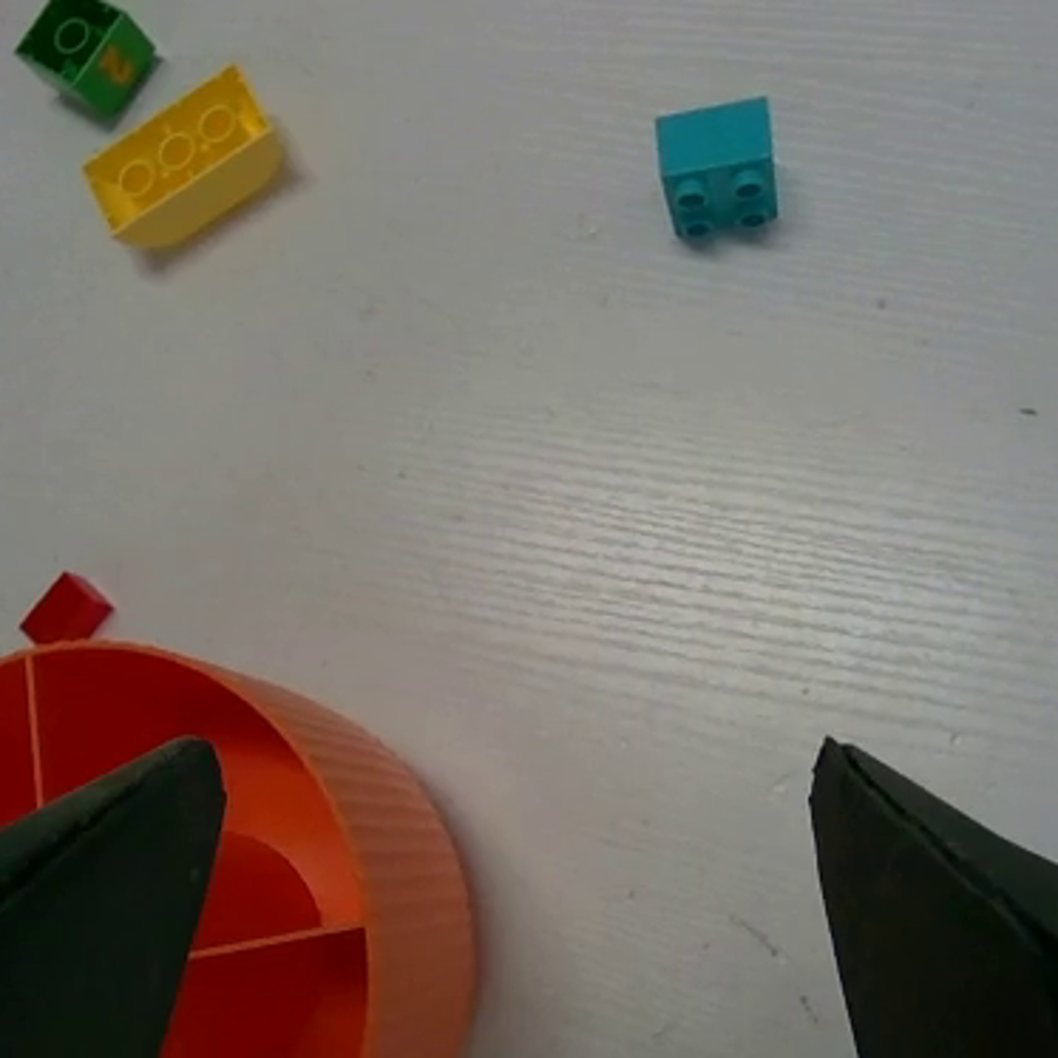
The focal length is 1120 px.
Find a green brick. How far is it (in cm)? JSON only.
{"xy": [86, 46], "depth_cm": 37.7}
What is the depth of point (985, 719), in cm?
29.3
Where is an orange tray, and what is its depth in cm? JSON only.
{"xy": [324, 1002], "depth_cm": 27.5}
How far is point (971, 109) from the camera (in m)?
0.322
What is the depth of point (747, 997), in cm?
29.5
